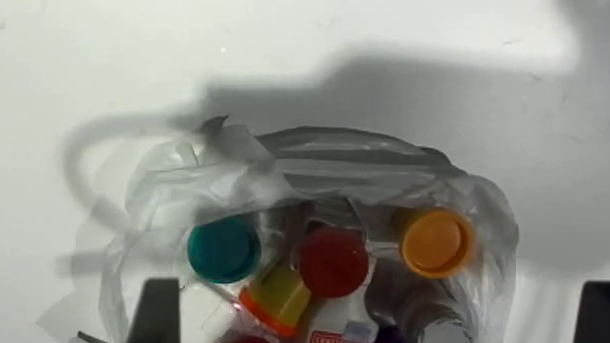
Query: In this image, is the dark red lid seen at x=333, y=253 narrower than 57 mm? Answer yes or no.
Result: Yes.
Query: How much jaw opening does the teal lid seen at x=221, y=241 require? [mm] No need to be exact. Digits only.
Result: 51
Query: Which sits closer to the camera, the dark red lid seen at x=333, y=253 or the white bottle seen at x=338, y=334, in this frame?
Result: dark red lid
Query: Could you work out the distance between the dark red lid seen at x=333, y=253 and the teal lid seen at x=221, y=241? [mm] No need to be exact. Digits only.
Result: 84
